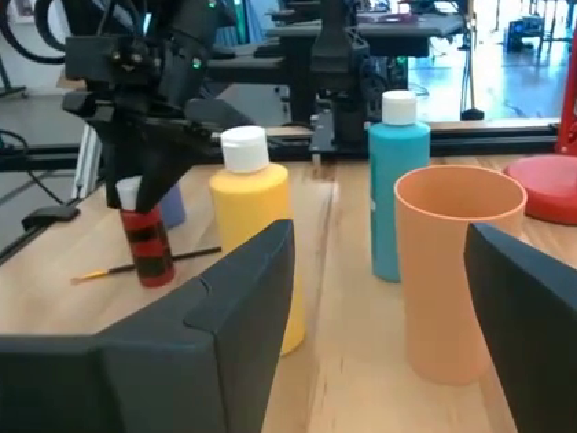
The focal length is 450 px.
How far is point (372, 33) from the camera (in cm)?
103.7
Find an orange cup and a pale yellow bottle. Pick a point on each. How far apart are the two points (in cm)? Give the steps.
Orange cup: pixel (451, 197), depth ≈ 29.4 cm
Pale yellow bottle: pixel (249, 186), depth ≈ 26.6 cm
Gap across the image ≈ 12.7 cm
Depth gap = 29.4 - 26.6 = 2.8 cm
Distance = √(gap across the image² + depth gap²) = √(12.7² + 2.8²) = 13.0 cm
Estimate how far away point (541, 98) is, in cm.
386.8
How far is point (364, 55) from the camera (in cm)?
62.7
